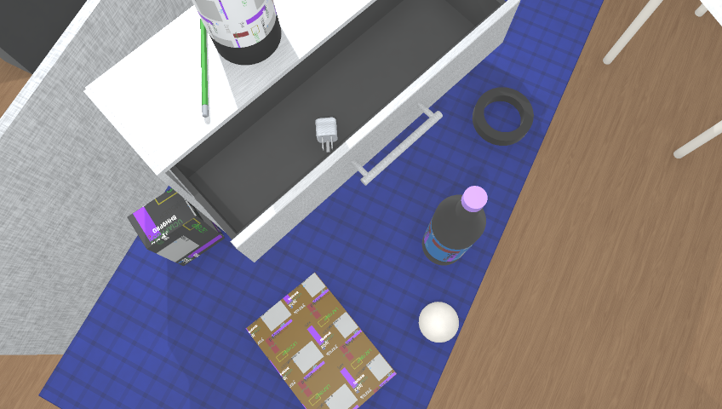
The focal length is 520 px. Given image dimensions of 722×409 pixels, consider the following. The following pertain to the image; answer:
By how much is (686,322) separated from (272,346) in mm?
1259

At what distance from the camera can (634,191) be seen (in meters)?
1.622

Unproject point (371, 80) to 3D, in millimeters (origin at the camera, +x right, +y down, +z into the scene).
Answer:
(16, -184, 778)

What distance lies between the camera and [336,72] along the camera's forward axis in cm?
78.3

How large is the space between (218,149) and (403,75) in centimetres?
29.2

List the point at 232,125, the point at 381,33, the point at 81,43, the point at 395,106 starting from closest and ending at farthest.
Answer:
1. the point at 395,106
2. the point at 232,125
3. the point at 381,33
4. the point at 81,43

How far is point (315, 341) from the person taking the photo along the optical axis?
894 mm

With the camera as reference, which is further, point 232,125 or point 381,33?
point 381,33

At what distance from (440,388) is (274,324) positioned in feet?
2.464

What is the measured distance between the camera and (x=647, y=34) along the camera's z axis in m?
1.770

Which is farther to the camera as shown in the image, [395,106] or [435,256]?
[435,256]

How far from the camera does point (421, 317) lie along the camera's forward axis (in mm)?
869

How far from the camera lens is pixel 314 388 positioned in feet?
2.866

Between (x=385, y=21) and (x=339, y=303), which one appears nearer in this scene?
(x=385, y=21)

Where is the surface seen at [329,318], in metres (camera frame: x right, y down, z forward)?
(-0.054, 0.196, 0.904)

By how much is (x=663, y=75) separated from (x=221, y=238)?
5.096 ft

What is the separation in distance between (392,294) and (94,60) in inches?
25.94

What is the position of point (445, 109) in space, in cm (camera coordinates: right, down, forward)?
(16.5, -18.5, 101.9)

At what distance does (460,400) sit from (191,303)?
873 mm

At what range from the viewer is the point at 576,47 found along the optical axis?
3.450 ft

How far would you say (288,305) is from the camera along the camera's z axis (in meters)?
0.911

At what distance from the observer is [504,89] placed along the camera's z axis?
3.288 ft

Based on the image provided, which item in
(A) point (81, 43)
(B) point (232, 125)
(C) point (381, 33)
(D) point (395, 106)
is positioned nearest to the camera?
(D) point (395, 106)
